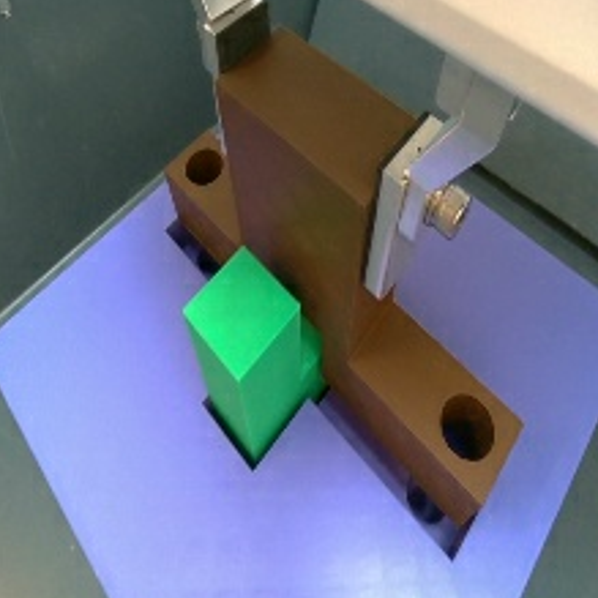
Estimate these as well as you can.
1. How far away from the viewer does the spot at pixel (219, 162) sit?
225 millimeters
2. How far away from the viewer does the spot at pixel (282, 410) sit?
182 millimeters
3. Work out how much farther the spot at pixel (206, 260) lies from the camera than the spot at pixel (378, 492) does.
80 millimeters
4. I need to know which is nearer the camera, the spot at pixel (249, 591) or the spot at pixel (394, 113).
The spot at pixel (394, 113)
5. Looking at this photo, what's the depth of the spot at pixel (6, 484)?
228 millimeters
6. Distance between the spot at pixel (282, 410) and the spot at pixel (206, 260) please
103 millimeters
